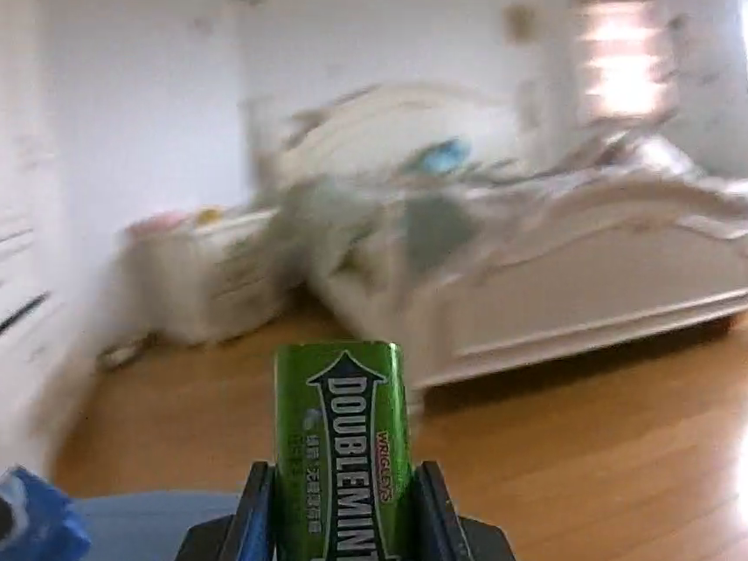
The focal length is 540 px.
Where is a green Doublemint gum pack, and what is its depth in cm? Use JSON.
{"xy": [348, 522], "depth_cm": 10.6}
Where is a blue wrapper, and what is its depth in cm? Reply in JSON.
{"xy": [33, 548], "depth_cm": 16.9}
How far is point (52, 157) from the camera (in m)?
2.030
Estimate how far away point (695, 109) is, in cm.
282.6
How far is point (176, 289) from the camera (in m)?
2.614
